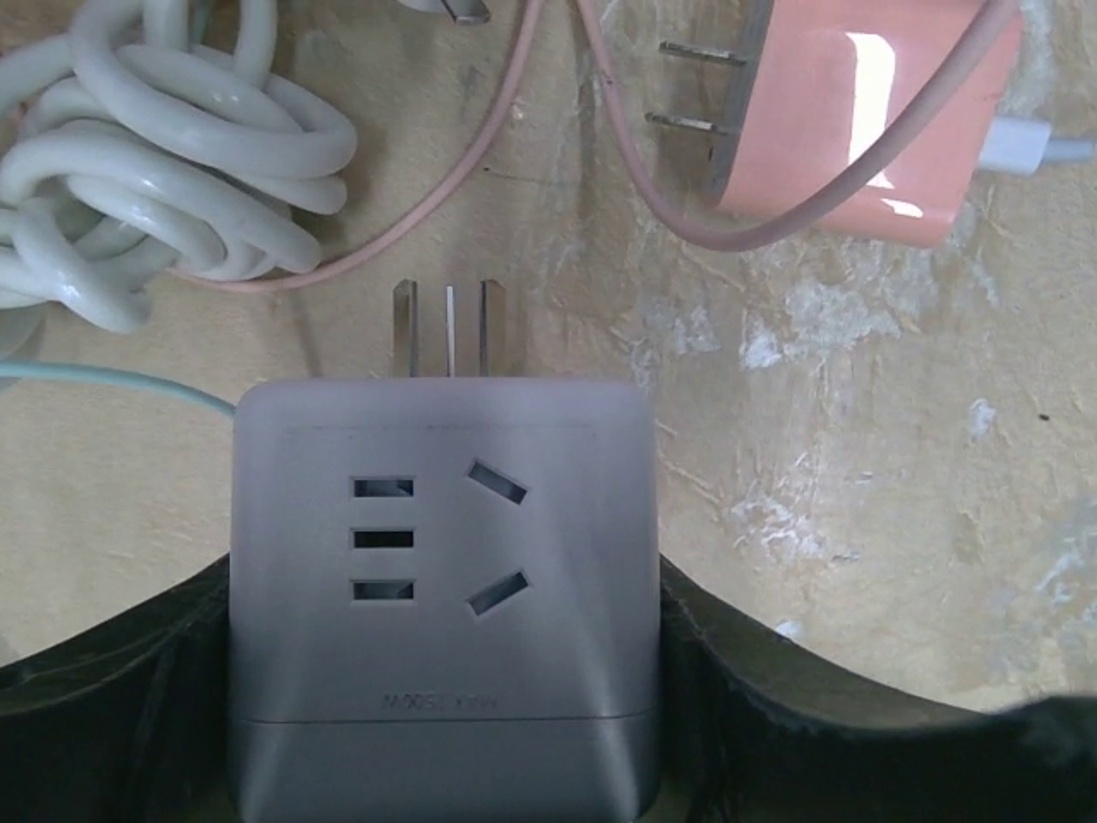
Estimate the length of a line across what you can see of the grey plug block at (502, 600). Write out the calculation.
Physical span: about 5.3 cm
Edges: (232, 600), (657, 600)
Span in the image = 657 - 232 = 425 px
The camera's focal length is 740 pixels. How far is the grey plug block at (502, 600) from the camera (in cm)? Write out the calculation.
Depth = focal length * physical span / span in the image = 740 * 5.3 / 425 = 9.2 cm
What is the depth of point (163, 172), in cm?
12.2
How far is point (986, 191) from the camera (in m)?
0.154
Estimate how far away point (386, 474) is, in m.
0.092
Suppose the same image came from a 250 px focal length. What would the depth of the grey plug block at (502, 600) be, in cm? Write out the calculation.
Depth = focal length * physical span / span in the image = 250 * 5.3 / 425 = 3.1 cm
